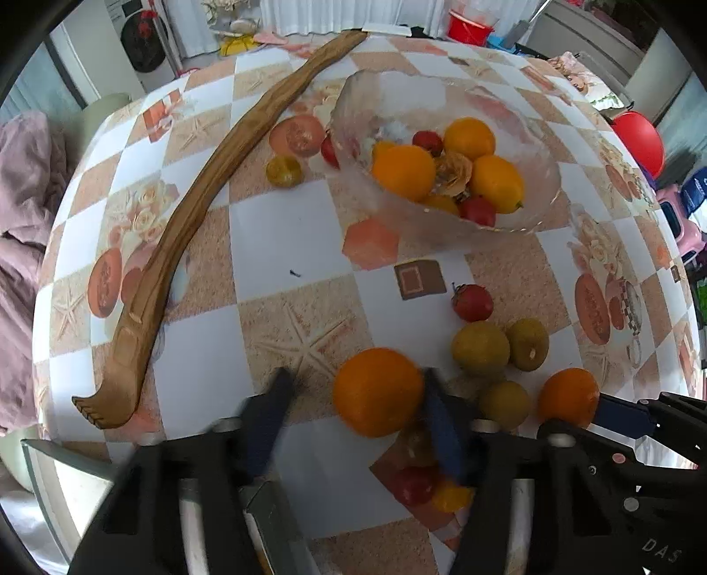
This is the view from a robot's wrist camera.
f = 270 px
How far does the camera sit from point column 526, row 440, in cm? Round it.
About 6 cm.
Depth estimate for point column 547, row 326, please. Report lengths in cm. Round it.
About 14 cm.
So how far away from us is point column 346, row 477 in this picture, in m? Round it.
About 0.11 m.
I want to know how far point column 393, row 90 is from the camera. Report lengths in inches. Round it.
About 5 in.
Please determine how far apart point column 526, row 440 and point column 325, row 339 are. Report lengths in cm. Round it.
About 10 cm.
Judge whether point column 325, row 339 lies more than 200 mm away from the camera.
No.
